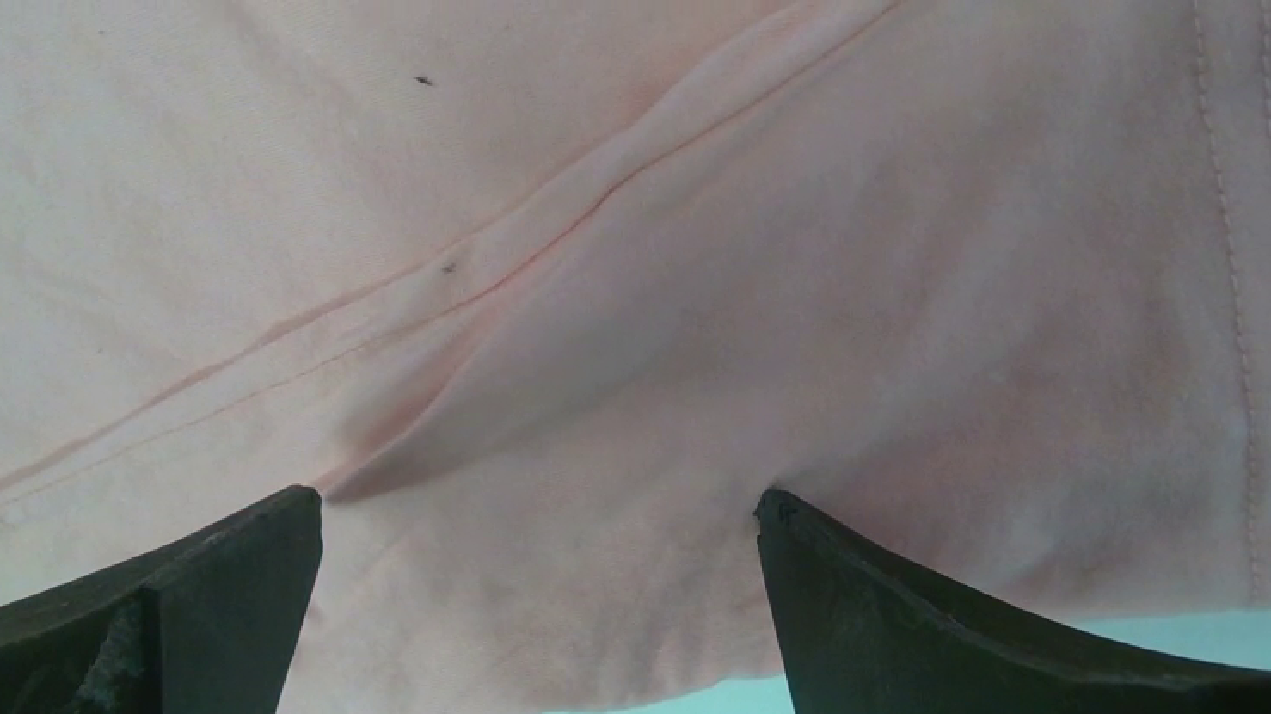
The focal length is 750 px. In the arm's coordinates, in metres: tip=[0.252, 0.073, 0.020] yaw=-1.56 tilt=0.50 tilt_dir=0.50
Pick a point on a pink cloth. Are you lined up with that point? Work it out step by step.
Pink cloth: pixel (511, 260)
Going straight down, the gripper lands at: (552, 474)
Gap right in the image ≈ -0.008 m
Gap up in the image ≈ 0.046 m
Image right, in the arm's axes = (cos(yaw), sin(yaw)) = (cos(-1.56), sin(-1.56)) = (0.011, -1.000)
Image up, in the arm's axes = (-sin(yaw), cos(yaw)) = (1.000, 0.011)
Move = gap right * image right + gap up * image up = -0.008 * (0.011, -1.000) + 0.046 * (1.000, 0.011) = (0.046, 0.009) m
Target = tip + move = (0.252, 0.073) + (0.046, 0.009) = (0.298, 0.082) m
Distance to move = sqrt(0.046^2 + 0.009^2) = 0.047 m
Lined up (within 0.02 m)? 0.047 >= 0.02, so no
